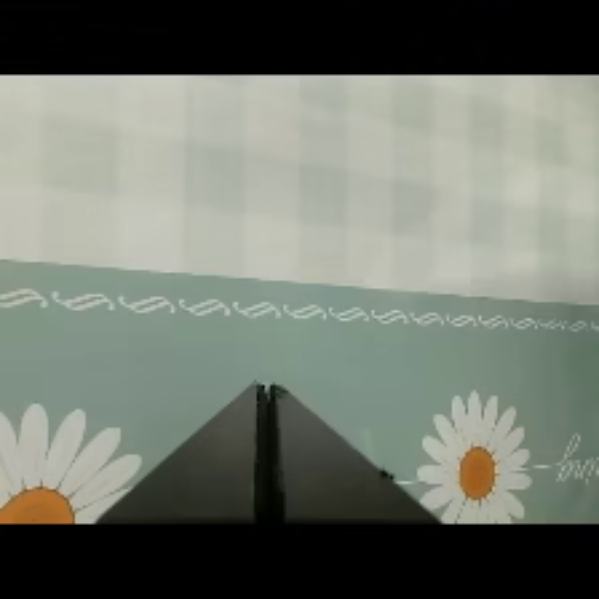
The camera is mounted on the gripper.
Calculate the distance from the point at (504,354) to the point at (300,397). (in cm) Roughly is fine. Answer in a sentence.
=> In the real scene, the point at (504,354) and the point at (300,397) are separated by 19 centimeters, point to point.
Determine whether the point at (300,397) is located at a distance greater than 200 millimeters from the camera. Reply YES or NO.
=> YES
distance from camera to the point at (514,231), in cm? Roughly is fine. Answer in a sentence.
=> From where the picture was taken, the point at (514,231) is about 51 centimeters away.
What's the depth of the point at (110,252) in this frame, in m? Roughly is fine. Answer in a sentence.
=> In this image, the depth of the point at (110,252) is roughly 0.35 meters.
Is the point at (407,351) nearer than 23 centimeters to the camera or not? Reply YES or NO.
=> NO
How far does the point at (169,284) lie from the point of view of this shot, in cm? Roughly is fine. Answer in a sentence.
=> In camera coordinates, the point at (169,284) has a depth of 36 centimeters.
